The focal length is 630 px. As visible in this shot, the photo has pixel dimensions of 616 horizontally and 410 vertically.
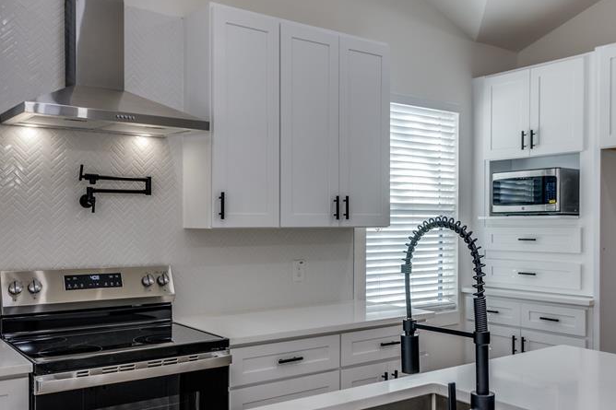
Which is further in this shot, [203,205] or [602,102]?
[602,102]

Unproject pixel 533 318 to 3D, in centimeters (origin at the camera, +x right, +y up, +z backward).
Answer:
(145, -73, -399)

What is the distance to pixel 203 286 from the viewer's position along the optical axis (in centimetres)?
329

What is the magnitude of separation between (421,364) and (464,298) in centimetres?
96

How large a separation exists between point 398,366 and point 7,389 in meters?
1.85

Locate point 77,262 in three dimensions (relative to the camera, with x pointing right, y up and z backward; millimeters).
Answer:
(-1057, -263, -2898)

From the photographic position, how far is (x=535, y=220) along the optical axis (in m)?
4.16

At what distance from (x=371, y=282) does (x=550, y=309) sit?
1.14 meters

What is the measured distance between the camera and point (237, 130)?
10.1 ft

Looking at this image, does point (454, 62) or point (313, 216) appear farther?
point (454, 62)

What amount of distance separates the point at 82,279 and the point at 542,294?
2758mm

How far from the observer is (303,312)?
337 centimetres

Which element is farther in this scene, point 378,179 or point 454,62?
point 454,62

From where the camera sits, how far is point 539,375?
6.23ft

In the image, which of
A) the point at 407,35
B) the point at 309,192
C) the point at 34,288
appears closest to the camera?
the point at 34,288

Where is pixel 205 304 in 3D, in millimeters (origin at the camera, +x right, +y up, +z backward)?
(-538, -523, -3292)

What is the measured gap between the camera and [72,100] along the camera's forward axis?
2565 millimetres

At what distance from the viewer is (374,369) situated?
315 cm

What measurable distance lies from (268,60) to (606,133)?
6.84 ft

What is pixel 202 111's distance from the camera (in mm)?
3071

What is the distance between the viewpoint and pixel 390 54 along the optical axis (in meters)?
4.03

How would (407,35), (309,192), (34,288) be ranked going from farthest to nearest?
1. (407,35)
2. (309,192)
3. (34,288)

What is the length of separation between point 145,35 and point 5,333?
1.52 m
